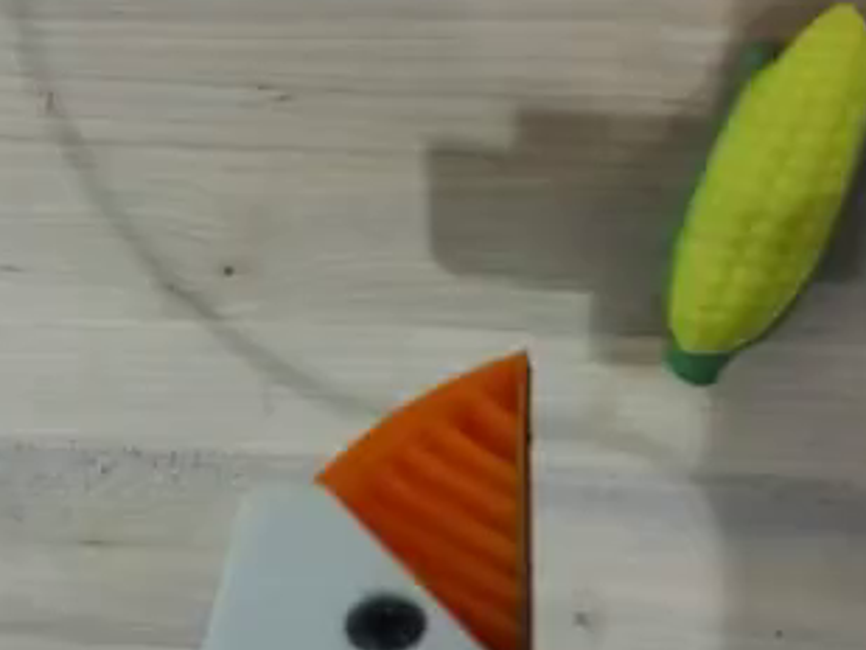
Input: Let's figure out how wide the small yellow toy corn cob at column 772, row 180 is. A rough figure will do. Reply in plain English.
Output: 3cm, roughly.
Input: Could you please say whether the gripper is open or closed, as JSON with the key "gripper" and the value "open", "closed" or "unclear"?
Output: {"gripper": "unclear"}
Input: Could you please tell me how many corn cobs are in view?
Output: There is one corn cob in view.
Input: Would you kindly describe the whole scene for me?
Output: A yellow toy corn cob with green at its base lies at the upper right on a pale, wood-grained surface. A ridged orange gripper finger and a pale part with a dark round spot come in from the bottom edge. Grey shadows fall across the surface near the corn, and a faint curved line runs over the left side.
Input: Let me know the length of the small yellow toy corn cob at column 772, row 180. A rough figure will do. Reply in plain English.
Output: 9cm end to end.
